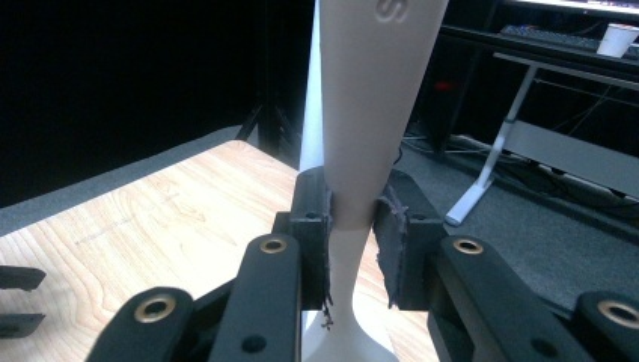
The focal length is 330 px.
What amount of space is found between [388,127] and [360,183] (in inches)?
0.71

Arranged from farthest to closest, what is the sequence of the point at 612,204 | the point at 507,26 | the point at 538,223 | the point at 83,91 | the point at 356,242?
the point at 612,204 > the point at 538,223 > the point at 507,26 > the point at 83,91 > the point at 356,242

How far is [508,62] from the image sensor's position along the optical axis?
1587mm

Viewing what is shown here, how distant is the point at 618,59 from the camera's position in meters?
0.734

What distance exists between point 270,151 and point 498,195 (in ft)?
3.746

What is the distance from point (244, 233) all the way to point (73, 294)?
0.209 metres

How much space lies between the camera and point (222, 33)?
124.5 centimetres

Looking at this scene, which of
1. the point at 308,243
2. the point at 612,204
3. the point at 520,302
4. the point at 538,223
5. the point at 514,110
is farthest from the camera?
the point at 612,204

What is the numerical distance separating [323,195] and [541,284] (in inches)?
54.84

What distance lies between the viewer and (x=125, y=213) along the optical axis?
48.5 cm

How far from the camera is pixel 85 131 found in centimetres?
106.3

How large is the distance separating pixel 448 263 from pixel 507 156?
2.052m

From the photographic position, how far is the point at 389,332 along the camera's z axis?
14.32 inches

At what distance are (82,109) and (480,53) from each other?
1.624 m

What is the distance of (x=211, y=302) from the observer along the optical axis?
0.063 metres

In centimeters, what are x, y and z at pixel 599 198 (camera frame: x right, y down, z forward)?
(138.5, 8.8, 160.7)

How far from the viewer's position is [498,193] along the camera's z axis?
160.0 centimetres

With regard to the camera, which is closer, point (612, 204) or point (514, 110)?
point (514, 110)

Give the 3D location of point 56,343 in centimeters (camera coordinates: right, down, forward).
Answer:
(-26.4, 16.4, 32.8)

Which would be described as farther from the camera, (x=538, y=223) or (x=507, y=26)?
(x=538, y=223)

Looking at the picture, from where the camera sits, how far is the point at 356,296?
1.301 ft

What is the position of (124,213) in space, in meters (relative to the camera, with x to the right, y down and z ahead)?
(-0.290, 0.049, 0.485)

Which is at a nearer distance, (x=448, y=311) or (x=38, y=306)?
(x=448, y=311)
